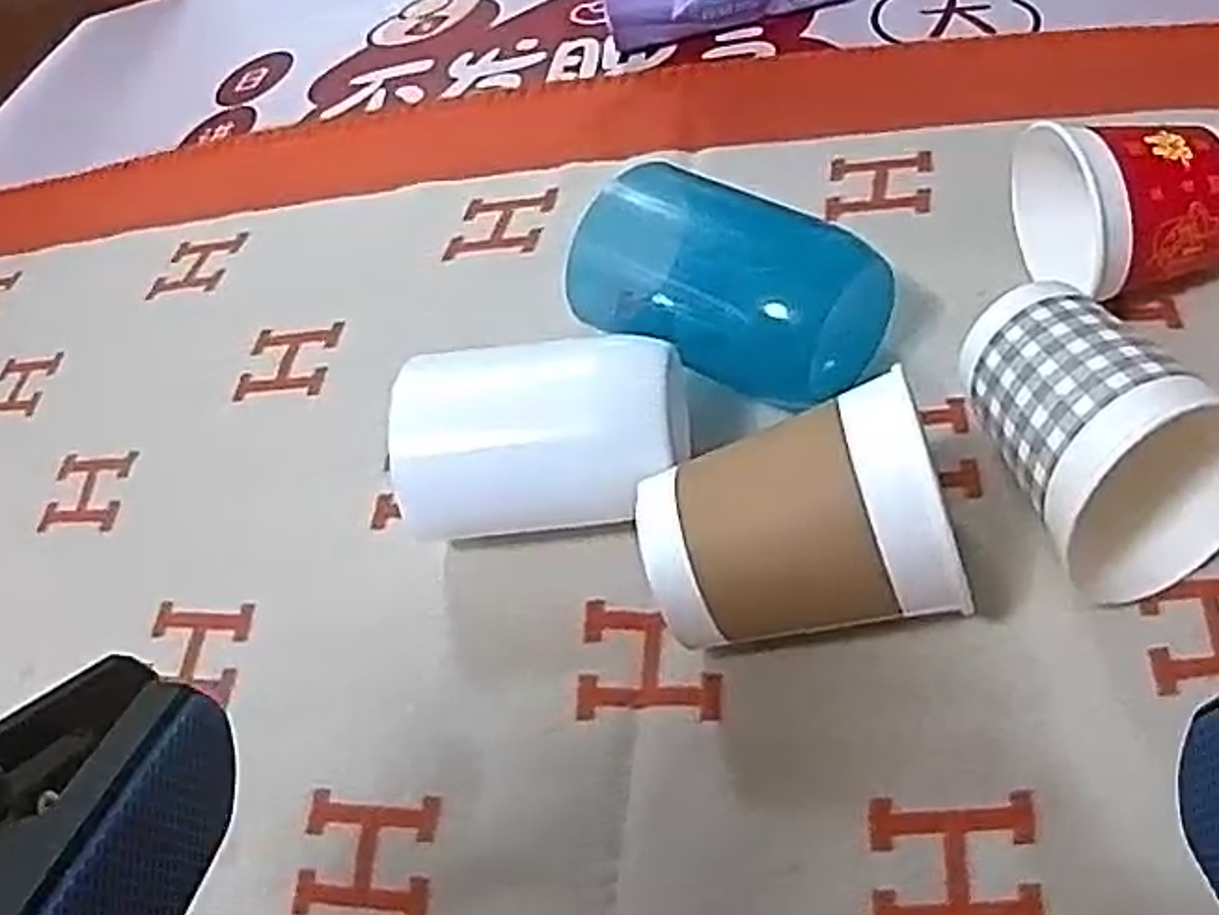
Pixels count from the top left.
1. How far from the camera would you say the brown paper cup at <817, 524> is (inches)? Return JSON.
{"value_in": 12}
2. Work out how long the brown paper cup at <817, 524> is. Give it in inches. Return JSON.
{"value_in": 3}
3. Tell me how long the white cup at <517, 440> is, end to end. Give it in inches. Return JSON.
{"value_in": 4}
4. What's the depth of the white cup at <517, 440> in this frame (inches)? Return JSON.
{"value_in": 15}
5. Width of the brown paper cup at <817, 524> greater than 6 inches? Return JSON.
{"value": false}
